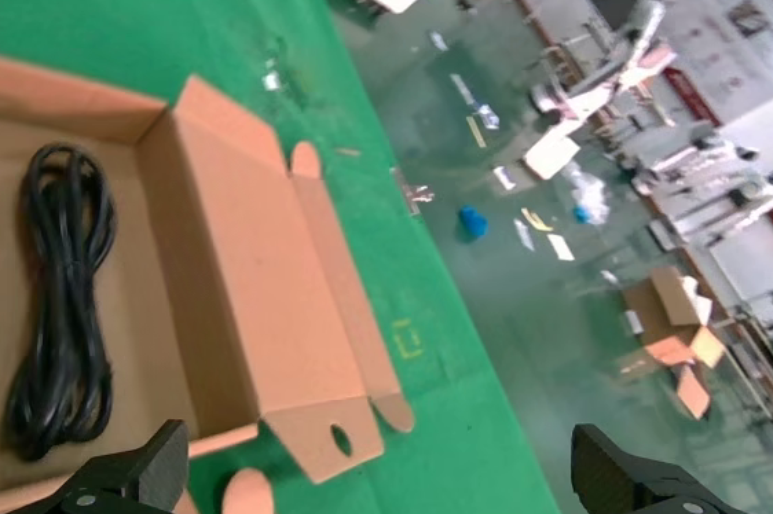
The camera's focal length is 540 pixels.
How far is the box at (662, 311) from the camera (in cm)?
355.7
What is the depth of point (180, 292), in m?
0.374
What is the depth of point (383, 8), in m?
3.434
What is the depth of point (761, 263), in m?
5.574
